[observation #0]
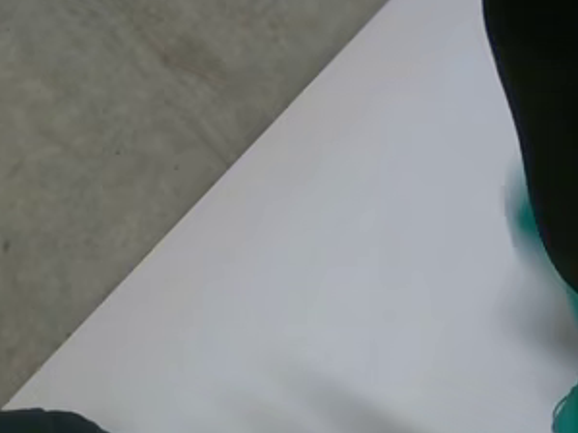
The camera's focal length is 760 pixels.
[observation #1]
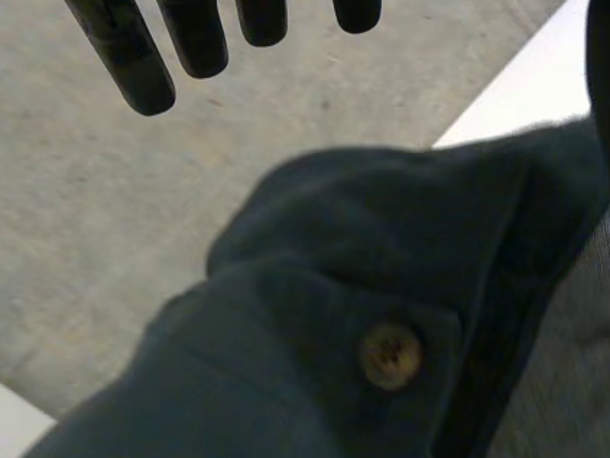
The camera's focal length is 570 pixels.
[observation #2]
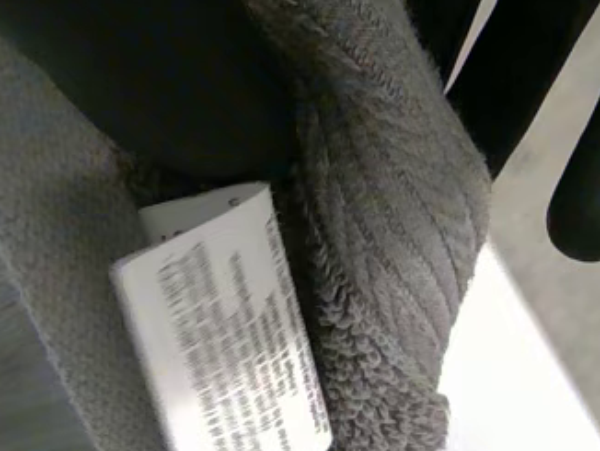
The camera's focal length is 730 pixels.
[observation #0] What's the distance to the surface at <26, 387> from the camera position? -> The scene depth at the surface at <26, 387> is 25.8 inches.
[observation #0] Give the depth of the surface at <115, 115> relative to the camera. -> The distance from the camera to the surface at <115, 115> comes out to 26.7 inches.
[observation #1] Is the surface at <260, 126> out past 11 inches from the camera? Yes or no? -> yes
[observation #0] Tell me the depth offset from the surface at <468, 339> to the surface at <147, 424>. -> With the surface at <468, 339> set to zero depth, the surface at <147, 424> sits at 4.7 inches.
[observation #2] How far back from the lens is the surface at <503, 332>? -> The depth of the surface at <503, 332> is 25.8 inches.
